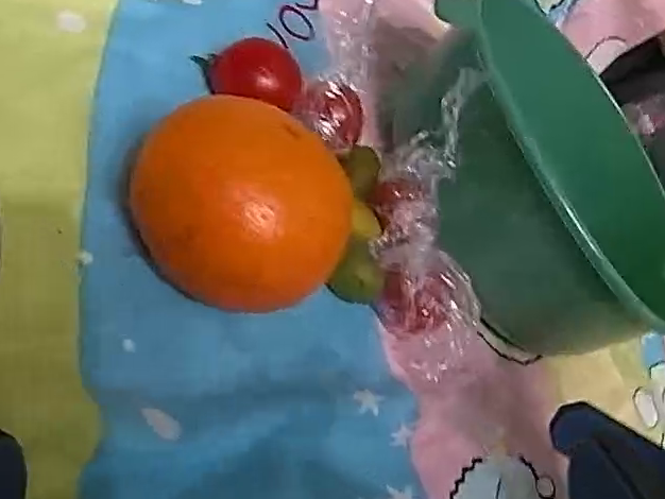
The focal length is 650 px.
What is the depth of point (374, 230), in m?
0.25
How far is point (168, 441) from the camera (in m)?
0.16
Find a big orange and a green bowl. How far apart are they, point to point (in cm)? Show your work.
Big orange: pixel (240, 203), depth ≈ 16.4 cm
Green bowl: pixel (553, 208), depth ≈ 24.2 cm
Gap in the image plane ≈ 11.4 cm
Depth gap = 24.2 − 16.4 = 7.8 cm
Straight-line distance = √(gap in the image plane² + depth gap²) = √(11.4² + 7.8²) = 13.8 cm
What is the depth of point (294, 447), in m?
0.18
